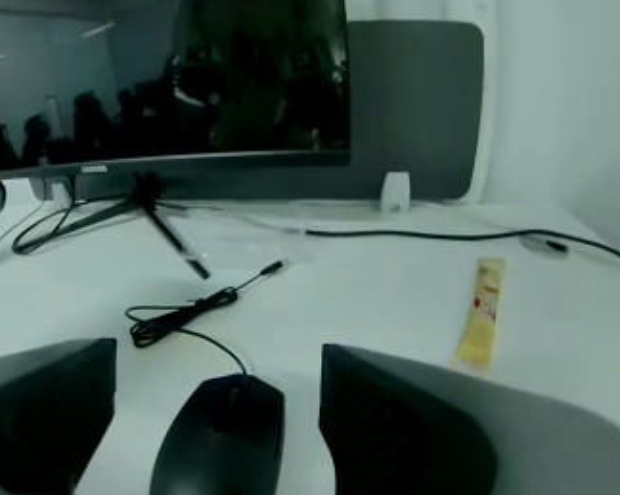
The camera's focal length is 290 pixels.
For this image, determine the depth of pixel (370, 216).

415 mm

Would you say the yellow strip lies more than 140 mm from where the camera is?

yes

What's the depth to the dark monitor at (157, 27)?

206 mm

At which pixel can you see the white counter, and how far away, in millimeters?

(406, 276), 309 mm

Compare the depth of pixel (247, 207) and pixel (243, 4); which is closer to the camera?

pixel (243, 4)

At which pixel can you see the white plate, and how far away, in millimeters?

I'd need a view that shows the white plate, and this one doesn't.

